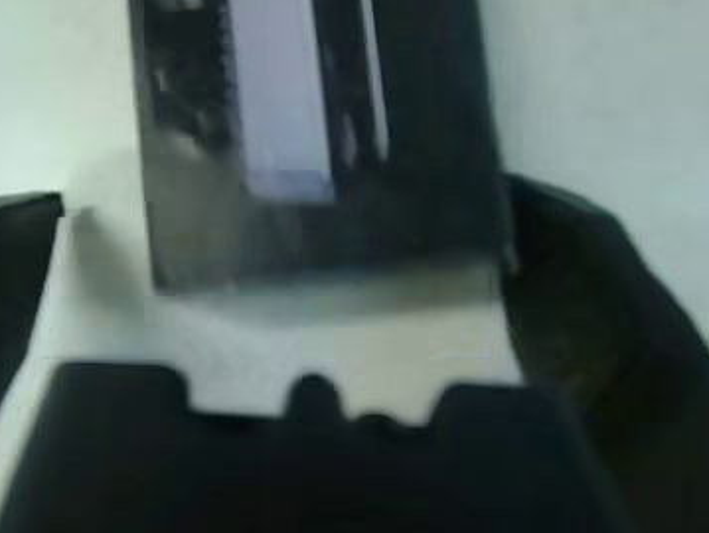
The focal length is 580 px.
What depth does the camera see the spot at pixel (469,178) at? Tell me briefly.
It's roughly 0.093 m from the lens.

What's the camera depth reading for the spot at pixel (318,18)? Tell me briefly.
Approximately 0.093 m.

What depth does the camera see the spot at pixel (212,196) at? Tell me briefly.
I'd estimate 0.090 m.

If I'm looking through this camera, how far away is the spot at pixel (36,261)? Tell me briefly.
Approximately 0.091 m.

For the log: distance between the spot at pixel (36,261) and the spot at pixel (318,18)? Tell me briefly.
Looks like 0.061 m.

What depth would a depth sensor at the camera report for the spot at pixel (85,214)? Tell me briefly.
About 0.106 m.

